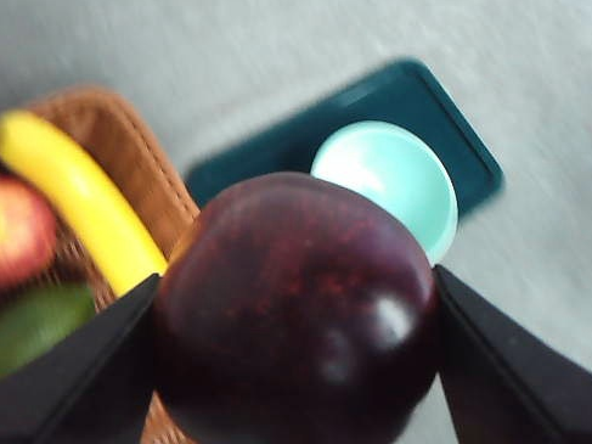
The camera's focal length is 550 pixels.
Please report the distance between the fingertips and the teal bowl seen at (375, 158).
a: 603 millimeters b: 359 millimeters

b

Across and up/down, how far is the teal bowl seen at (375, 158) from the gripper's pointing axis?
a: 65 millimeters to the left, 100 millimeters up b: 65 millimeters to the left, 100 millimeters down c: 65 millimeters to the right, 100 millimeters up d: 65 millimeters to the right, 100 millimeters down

d

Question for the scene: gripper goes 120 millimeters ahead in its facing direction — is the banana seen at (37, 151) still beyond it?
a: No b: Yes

b

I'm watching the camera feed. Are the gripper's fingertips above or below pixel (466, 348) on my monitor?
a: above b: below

a

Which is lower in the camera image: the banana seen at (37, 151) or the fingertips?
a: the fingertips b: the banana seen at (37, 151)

a

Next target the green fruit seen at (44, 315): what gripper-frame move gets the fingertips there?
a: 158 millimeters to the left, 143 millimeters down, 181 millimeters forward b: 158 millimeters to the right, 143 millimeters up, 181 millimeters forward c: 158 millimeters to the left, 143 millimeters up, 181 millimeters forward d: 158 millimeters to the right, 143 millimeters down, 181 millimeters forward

a

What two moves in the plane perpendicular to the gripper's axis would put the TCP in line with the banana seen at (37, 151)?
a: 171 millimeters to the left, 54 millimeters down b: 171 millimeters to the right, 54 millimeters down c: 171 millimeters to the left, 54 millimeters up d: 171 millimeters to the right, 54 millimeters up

a

